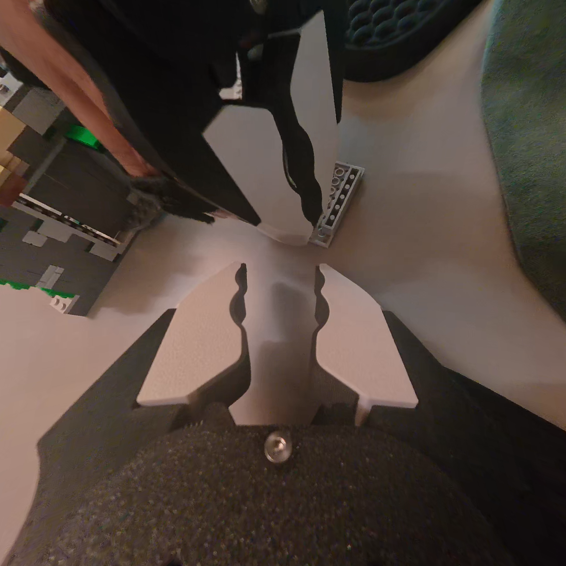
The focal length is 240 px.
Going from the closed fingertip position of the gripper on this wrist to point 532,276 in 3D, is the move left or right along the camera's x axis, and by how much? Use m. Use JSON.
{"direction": "right", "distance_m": 0.140}

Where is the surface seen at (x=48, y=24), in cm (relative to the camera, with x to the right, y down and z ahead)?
(-4.3, -4.7, 4.3)

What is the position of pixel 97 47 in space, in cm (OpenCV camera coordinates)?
(-3.6, -4.6, 4.7)

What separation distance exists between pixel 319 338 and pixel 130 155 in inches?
3.74

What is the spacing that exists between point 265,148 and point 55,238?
0.153 m

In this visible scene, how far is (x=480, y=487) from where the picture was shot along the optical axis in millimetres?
47

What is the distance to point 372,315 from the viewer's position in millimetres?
91

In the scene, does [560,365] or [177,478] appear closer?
[177,478]

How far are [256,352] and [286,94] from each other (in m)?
0.135

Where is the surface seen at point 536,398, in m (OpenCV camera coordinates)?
(0.130, 0.059, 0.122)

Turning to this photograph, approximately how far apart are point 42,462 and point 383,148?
1.073 ft

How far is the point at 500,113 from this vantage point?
0.502 ft

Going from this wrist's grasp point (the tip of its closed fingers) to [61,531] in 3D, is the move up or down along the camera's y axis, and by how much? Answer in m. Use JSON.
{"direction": "down", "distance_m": 0.052}

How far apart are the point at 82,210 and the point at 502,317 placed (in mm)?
271

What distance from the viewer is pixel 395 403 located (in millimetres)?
62

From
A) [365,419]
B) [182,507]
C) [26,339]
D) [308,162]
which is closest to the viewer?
[182,507]

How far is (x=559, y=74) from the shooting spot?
12.6 cm

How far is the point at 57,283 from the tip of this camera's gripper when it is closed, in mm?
154

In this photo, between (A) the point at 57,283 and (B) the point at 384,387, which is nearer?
(B) the point at 384,387

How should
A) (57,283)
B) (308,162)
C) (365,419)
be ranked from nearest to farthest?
1. (365,419)
2. (308,162)
3. (57,283)

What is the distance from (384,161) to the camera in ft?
0.570

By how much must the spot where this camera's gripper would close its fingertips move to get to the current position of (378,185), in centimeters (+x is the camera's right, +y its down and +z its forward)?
(6.9, -6.1, 2.6)

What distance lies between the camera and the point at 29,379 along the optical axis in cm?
18.3

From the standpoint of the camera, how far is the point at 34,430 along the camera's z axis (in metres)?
0.171

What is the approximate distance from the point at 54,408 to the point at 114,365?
0.170m

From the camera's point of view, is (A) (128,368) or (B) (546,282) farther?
(B) (546,282)

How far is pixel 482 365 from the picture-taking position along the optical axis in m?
0.130
